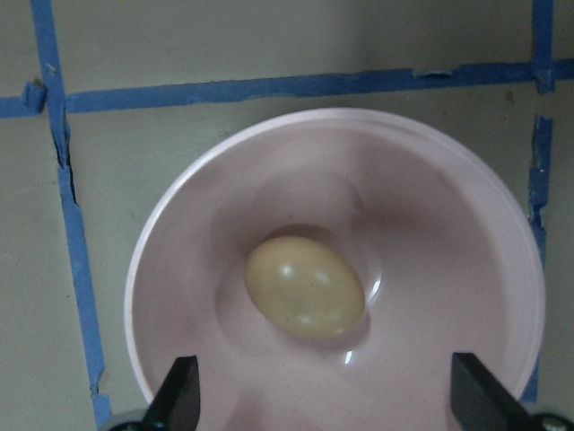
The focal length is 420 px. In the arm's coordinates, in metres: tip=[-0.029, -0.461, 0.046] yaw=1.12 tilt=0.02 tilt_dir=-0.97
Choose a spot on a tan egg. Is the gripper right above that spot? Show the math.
Tan egg: at (305, 285)
Where the gripper would land: (318, 339)
Error right in the image: about -0.005 m
Error up in the image: about 0.025 m
Image right, in the arm's axes = (cos(yaw), sin(yaw)) = (cos(1.12), sin(1.12)) = (0.436, 0.900)
Image up, in the arm's axes = (-sin(yaw), cos(yaw)) = (-0.900, 0.436)
Move = error right * image right + error up * image up = -0.005 * (0.436, 0.900) + 0.025 * (-0.900, 0.436) = (-0.025, 0.006) m
Goal = tip + move = (-0.029, -0.461) + (-0.025, 0.006) = (-0.054, -0.455) m
Distance to move = sqrt((-0.025)^2 + 0.006^2) = 0.026 m
Lined up (within 0.02 m)? 0.026 >= 0.02, so no
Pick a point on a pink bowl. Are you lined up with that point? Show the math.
Pink bowl: at (448, 225)
Where the gripper would land: (318, 339)
Error right in the image: about 0.056 m
Error up in the image: about 0.049 m
Image right, in the arm's axes = (cos(yaw), sin(yaw)) = (cos(1.12), sin(1.12)) = (0.436, 0.900)
Image up, in the arm's axes = (-sin(yaw), cos(yaw)) = (-0.900, 0.436)
Move = error right * image right + error up * image up = 0.056 * (0.436, 0.900) + 0.049 * (-0.900, 0.436) = (-0.020, 0.072) m
Goal = tip + move = (-0.029, -0.461) + (-0.020, 0.072) = (-0.049, -0.389) m
Distance to move = sqrt((-0.020)^2 + 0.072^2) = 0.075 m
Lined up (within 0.02 m)? 0.075 >= 0.02, so no
